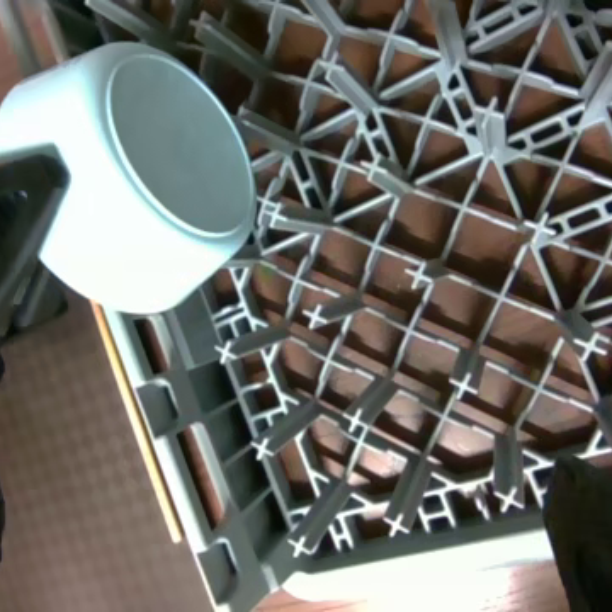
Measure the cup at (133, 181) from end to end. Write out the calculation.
True size ≈ 10.2 cm
Endpoints: (77, 58), (186, 298)
Size in the image = √((186 − 77)² + (298 − 58)²) = 264 px
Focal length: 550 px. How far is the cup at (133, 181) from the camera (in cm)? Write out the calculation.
Distance from the camera = focal length × true size / size in the image = 550 × 10.2 / 264 = 21.2 cm
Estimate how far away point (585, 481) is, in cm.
8.7
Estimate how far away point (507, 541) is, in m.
0.307
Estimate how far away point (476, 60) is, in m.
0.302
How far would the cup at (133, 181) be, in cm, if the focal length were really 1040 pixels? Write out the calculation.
Distance from the camera = focal length × true size / size in the image = 1040 × 10.2 / 264 = 40.2 cm
